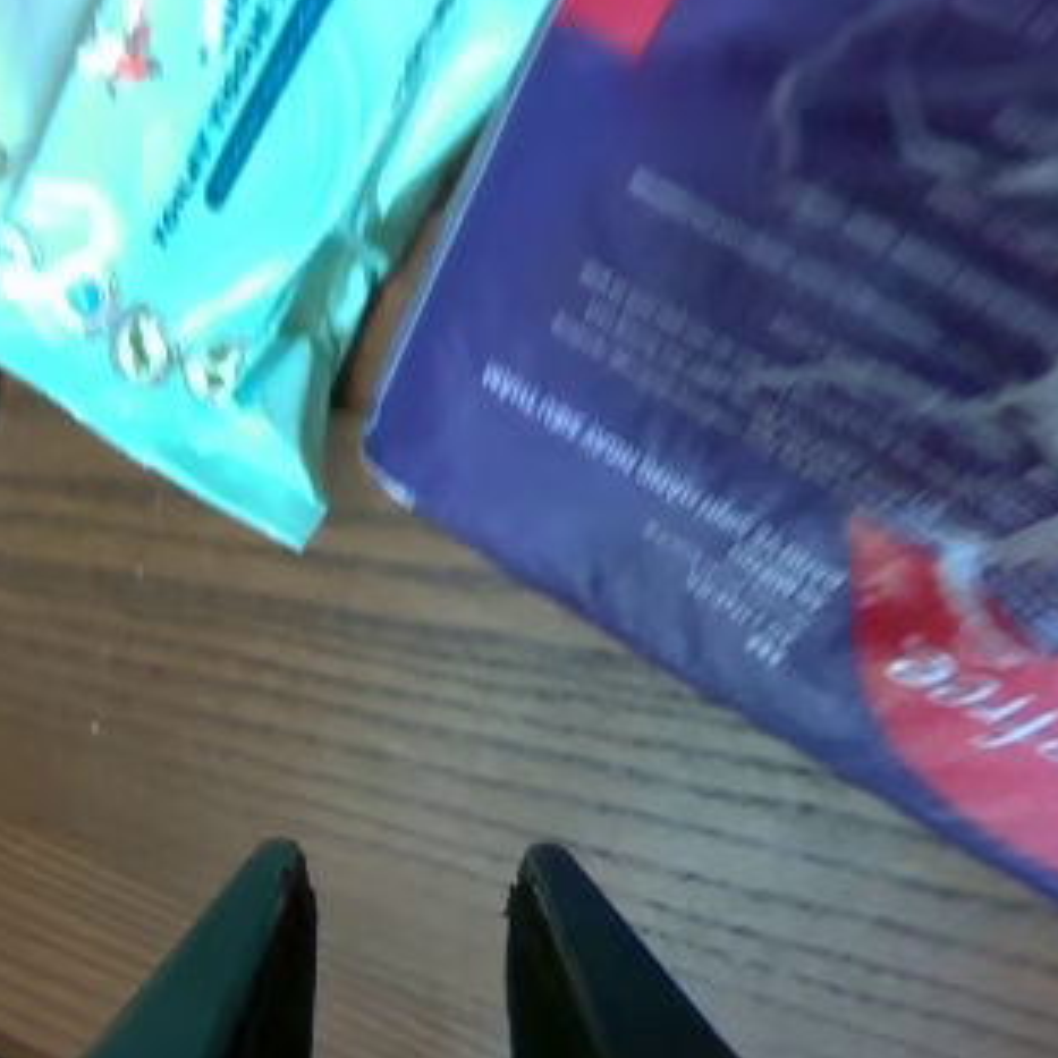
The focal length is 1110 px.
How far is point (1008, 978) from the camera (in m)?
0.191
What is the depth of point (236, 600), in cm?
23.2
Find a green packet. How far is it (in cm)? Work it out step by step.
Location: (314, 25)
Edge pixels: (80, 62), (422, 212)
Size in pixels = √((422 − 80)² + (212 − 62)²) = 373 px
Real size ≈ 5.9 cm
Distance = focal length × real size ÷ size in pixels = 1110 × 5.9 ÷ 373 = 17.6 cm
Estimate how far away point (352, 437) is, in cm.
21.0
